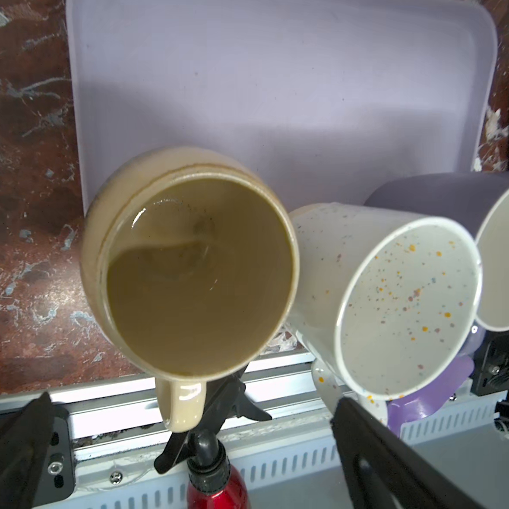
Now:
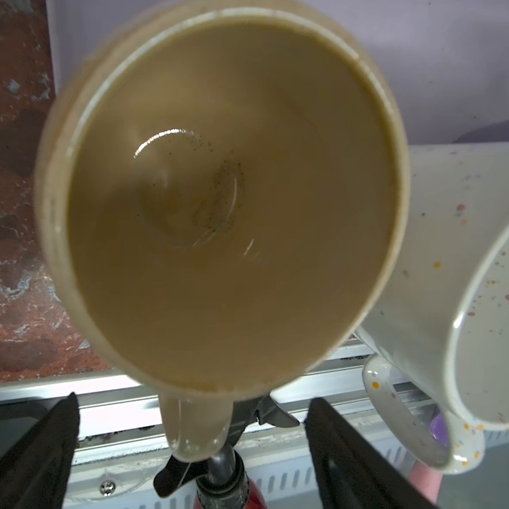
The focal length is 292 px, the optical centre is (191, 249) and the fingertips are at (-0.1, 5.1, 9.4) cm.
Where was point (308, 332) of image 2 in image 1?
[248, 338]
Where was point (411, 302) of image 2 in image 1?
[317, 315]
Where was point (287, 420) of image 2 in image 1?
[262, 415]
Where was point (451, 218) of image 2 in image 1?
[334, 262]
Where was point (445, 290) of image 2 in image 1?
[331, 307]
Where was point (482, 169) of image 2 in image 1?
[353, 230]
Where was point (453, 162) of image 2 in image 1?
[342, 224]
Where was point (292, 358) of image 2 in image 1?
[240, 354]
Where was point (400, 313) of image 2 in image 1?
[312, 323]
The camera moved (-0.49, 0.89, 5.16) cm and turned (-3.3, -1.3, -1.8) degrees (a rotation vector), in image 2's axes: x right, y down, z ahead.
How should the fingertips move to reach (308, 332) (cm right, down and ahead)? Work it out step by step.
Same point in image 1: (248, 338)
Lens distortion: small
Without the rotation = (248, 338) rotated by (3.3, 1.3, 1.8) degrees = (251, 322)
Shift in x = 251 - 308 = -57 px
Pixels from centre = 251 - 191 = 60 px
Depth = (focal length * move right - pixels from centre * move ahead) / shift = (292 * (-0.49) - 60 * 5.16) / (-57) = (-143.08 - 309.6) / (-57) = -452.68 / (-57) = 7.9 cm
Right of the camera ~ 3.2 cm
Down from the camera ~ 2.1 cm
From the fingertips = (right, down, depth) - fingertips = (3.2, 2.1, 7.9) - (-0.1, 5.1, 9.4) = (3.3, -3.0, -1.5) cm
If I closed now, would that point be between the fingertips? no
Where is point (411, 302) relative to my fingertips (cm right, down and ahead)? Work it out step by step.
Same point in image 1: (317, 315)
Lens distortion: small
Without the rotation = (317, 315) rotated by (3.3, 1.3, 1.8) degrees = (322, 302)
Shift in x = 322 - 411 = -89 px
Pixels from centre = 322 - 191 = 131 px
Depth = (focal length * move right - pixels from centre * move ahead) / shift = (292 * (-0.49) - 131 * 5.16) / (-89) = (-143.08 - 675.96) / (-89) = -819.04 / (-89) = 9.2 cm
Right of the camera = (x - centre x) * depth / focal length = (411 - 191) * 9.2 / 292 = 6.9 cm
Down from the camera = (y - centre y) * depth / focal length = (302 - 249) * 9.2 / 292 = 1.7 cm
From the fingertips = (right, down, depth) - fingertips = (6.9, 1.7, 9.2) - (-0.1, 5.1, 9.4) = (7.0, -3.4, -0.2) cm
If I closed now, would that point be between the fingertips? no
